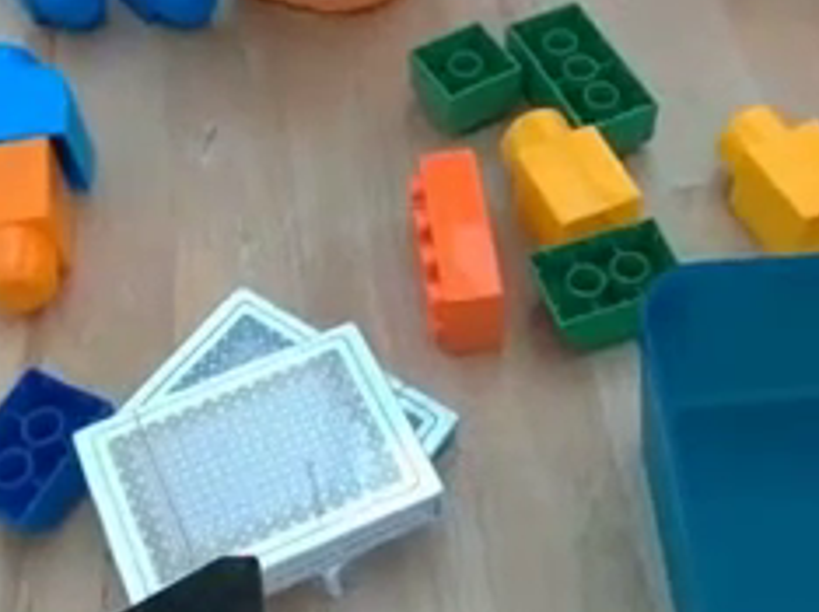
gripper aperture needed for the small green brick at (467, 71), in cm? roughly 3.8 cm
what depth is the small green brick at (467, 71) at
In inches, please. roughly 17.0 in
